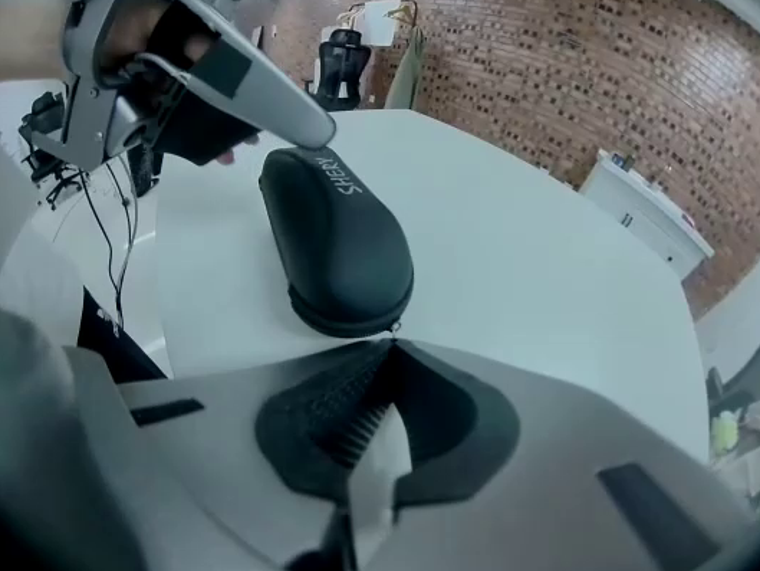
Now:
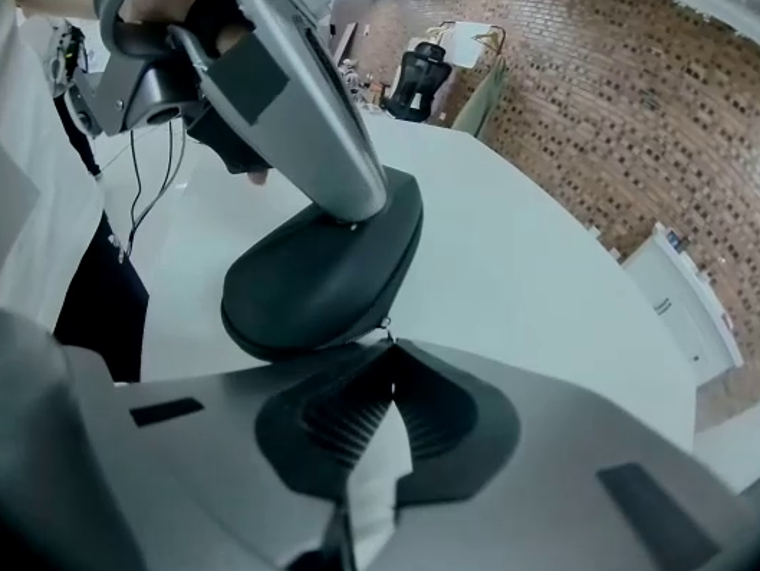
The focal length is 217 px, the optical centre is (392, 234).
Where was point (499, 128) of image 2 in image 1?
[430, 98]
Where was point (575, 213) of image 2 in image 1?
[526, 160]
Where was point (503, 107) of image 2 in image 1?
[429, 76]
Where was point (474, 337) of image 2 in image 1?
[491, 283]
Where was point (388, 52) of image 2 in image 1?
[302, 48]
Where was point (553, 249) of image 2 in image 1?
[520, 194]
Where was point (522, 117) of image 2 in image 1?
[449, 82]
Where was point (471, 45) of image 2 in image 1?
[385, 22]
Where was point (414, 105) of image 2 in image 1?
[342, 94]
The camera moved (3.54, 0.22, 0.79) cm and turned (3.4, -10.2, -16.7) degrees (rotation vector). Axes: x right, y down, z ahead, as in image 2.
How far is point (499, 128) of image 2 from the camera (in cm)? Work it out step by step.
Match in image 1: (430, 98)
Lens distortion: too large to triangulate
Depth: about 203.5 cm
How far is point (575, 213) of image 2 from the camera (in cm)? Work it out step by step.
Match in image 1: (526, 160)
Lens distortion: too large to triangulate
Depth: about 151.5 cm
